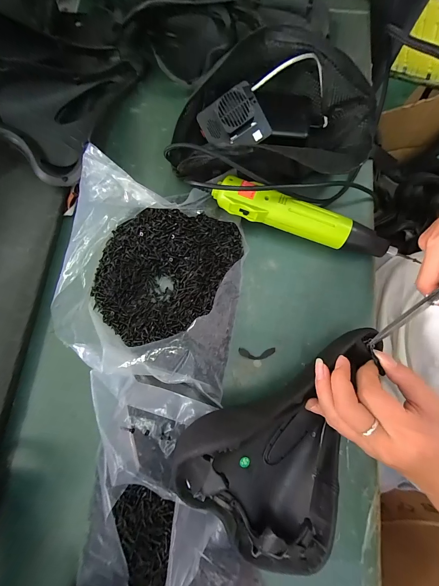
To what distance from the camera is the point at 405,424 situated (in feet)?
0.709

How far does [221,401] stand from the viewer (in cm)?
30.6

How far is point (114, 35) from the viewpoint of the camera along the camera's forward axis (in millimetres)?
399

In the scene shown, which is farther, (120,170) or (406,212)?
(406,212)

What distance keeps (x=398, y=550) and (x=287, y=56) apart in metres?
0.685

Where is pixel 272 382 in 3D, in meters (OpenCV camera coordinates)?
(0.064, 0.109, 0.318)

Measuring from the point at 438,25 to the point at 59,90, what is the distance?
1.036 metres

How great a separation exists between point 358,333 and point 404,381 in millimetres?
68

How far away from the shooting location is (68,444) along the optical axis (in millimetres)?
314

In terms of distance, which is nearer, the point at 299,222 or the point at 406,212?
the point at 299,222

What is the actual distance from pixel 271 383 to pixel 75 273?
25.3 cm

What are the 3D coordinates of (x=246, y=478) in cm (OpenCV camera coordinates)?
(2.7, 18.7, 26.3)

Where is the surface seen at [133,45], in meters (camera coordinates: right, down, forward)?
(-0.135, -0.389, 0.409)

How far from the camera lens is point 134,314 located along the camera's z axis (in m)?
0.332

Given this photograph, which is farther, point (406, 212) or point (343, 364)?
point (406, 212)

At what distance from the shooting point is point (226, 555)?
0.870 ft

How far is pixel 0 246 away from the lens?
345 mm

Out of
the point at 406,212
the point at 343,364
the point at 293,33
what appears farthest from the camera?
the point at 406,212

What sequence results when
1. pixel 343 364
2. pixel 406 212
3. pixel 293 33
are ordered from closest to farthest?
pixel 343 364 < pixel 293 33 < pixel 406 212

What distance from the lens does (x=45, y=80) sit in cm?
34.1

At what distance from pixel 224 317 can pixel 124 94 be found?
0.385 metres

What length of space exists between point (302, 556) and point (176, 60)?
27.17 inches

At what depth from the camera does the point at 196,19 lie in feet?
1.354
